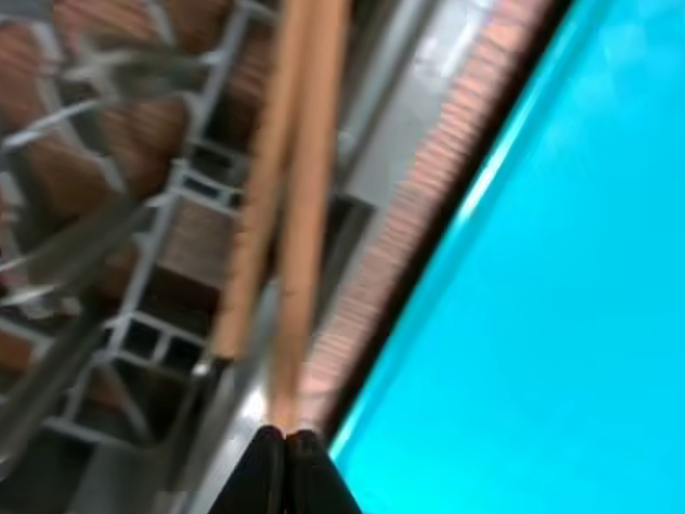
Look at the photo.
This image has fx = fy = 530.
Q: Point to a teal tray.
A: [609, 251]
